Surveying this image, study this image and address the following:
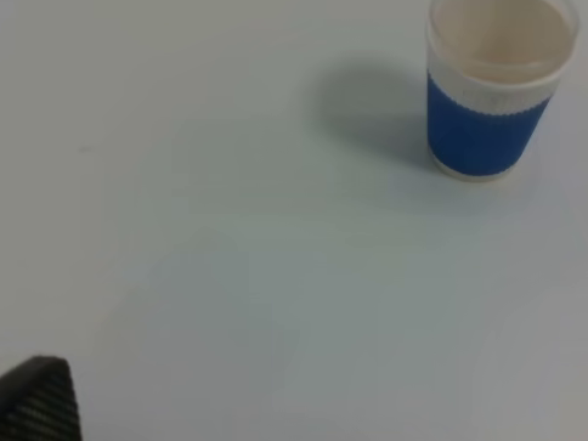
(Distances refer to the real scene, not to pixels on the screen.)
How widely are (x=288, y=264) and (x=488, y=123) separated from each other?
0.407 ft

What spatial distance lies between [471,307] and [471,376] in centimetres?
3.6

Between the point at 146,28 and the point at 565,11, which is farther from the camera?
the point at 146,28

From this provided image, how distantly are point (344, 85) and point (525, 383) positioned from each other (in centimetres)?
20.9

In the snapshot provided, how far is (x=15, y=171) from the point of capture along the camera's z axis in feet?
1.41

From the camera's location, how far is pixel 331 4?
0.49 meters

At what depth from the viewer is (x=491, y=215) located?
39.7 centimetres

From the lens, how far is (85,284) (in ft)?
1.27

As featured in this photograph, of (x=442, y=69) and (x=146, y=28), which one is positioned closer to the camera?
(x=442, y=69)

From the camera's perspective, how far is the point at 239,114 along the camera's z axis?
1.459 feet

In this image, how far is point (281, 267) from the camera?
0.39 meters

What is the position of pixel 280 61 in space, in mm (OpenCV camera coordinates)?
(-9, -100, 467)

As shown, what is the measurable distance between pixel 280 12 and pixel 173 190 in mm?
153

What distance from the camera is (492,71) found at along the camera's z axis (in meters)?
0.32

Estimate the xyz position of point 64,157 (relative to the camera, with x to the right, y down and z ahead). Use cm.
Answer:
(-13.1, -3.6, 43.3)

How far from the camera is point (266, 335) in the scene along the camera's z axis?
365 millimetres

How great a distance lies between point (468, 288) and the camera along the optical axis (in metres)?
0.37

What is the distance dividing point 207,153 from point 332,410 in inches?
6.63

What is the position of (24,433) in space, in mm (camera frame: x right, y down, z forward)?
(-39, 31, 109)

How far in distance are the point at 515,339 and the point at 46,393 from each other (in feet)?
0.93
